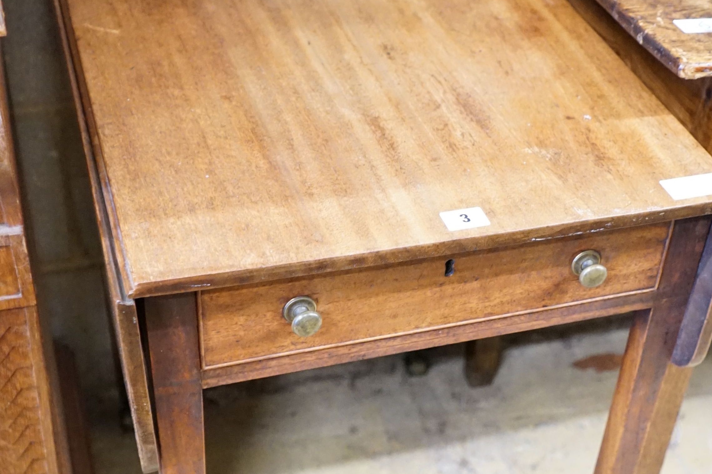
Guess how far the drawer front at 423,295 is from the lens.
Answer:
Approximately 1.48 metres.
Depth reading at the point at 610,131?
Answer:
Approximately 1.55 metres.
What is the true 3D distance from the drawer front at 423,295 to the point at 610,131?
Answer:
Approximately 0.26 metres.
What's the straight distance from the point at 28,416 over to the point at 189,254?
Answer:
Approximately 0.30 metres.
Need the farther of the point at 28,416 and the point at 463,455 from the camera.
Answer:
The point at 463,455.
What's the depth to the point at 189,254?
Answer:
Approximately 1.36 metres.
